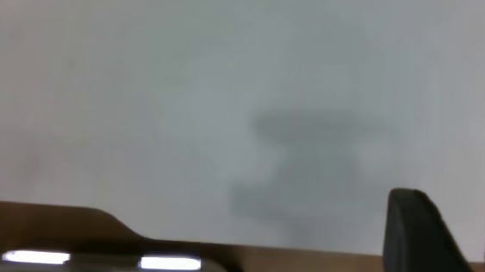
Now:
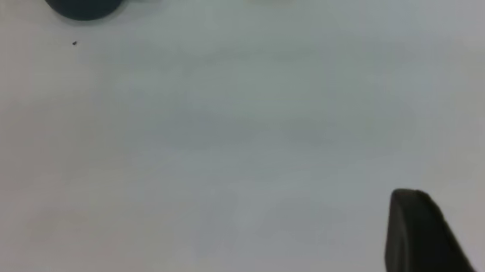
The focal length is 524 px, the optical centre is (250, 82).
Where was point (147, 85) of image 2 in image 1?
[131, 7]
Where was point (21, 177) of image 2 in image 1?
[5, 99]
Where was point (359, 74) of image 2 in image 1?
[352, 16]
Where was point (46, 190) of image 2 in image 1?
[32, 115]
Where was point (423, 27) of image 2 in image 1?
out of view
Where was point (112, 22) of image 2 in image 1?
out of view
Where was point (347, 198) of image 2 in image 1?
[320, 144]
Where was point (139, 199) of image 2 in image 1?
[125, 130]
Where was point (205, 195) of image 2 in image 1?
[188, 132]
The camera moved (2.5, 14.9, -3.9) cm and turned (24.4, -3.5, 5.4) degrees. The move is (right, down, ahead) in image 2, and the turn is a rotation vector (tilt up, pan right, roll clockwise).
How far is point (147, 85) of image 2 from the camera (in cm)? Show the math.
Same point in image 1: (131, 7)
Lens distortion: small
With the camera's turn undone = (131, 7) rotated by (-24.4, 3.5, -5.4) degrees = (165, 245)
Parallax in y = 245 − 85 = 160 px
Pixels from centre = 245 − 82 = 163 px
Depth = (focal length × move down − pixels from centre × move ahead) / parallax = (524 × 14.9 − 163 × (-3.9)) / 160 = (7807.6 − (-635.7)) / 160 = 8443.3 / 160 = 52.8 cm
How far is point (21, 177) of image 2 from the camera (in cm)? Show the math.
Same point in image 1: (5, 99)
Lens distortion: small
With the camera's turn undone = (5, 99) rotated by (-24.4, 3.5, -5.4) degrees = (30, 361)
Parallax in y = 361 − 177 = 184 px
Pixels from centre = 361 − 82 = 279 px
Depth = (focal length × move down − pixels from centre × move ahead) / parallax = (524 × 14.9 − 279 × (-3.9)) / 184 = (7807.6 − (-1088.1)) / 184 = 8895.7 / 184 = 48.3 cm
